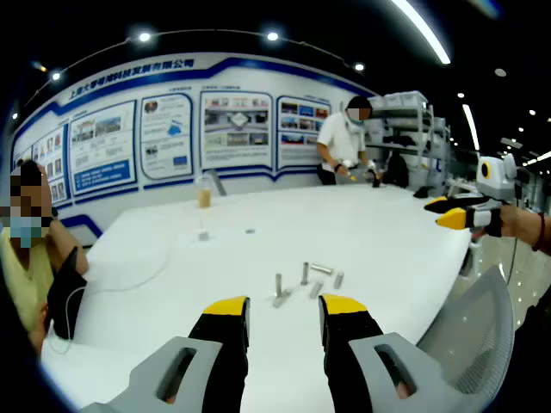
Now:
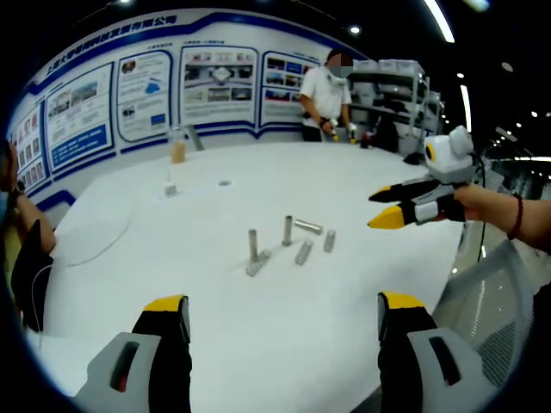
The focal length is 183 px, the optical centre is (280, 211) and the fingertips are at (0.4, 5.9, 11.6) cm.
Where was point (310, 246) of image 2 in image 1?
[322, 284]
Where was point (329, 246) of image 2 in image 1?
[338, 284]
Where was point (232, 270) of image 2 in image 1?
[261, 303]
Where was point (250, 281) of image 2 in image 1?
[275, 312]
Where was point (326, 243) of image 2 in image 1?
[336, 281]
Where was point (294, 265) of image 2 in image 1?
[309, 299]
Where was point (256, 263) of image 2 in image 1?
[280, 298]
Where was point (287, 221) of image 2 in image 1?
[304, 266]
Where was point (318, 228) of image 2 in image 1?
[329, 270]
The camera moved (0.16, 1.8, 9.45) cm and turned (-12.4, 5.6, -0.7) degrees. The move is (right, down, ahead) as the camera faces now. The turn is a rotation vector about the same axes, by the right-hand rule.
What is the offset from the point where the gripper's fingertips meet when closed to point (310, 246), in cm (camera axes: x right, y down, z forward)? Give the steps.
Same point in image 1: (322, 284)
Lens distortion: small
Corrected for the turn = (322, 284) rotated by (12.4, -5.6, 0.7) degrees = (301, 241)
Shift in x = 301 - 310 = -9 px, too small to triangulate
Depth by eye ≈ 32.0 cm
Right of the camera ≈ 5.4 cm
Down from the camera ≈ 6.3 cm
Offset = (right, down, depth) - fingertips = (5.4, 6.3, 32.0) - (0.4, 5.9, 11.6) = (5.0, 0.4, 20.4) cm
If I closed now, would that point be between the fingertips? no
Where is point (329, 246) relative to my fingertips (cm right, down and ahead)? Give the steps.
Same point in image 1: (338, 284)
Lens distortion: too large to triangulate
Depth by eye ≈ 32.0 cm
Right of the camera ≈ 8.9 cm
Down from the camera ≈ 6.4 cm
Offset = (right, down, depth) - fingertips = (8.9, 6.4, 32.0) - (0.4, 5.9, 11.6) = (8.5, 0.5, 20.4) cm
If I closed now, would that point be between the fingertips? no
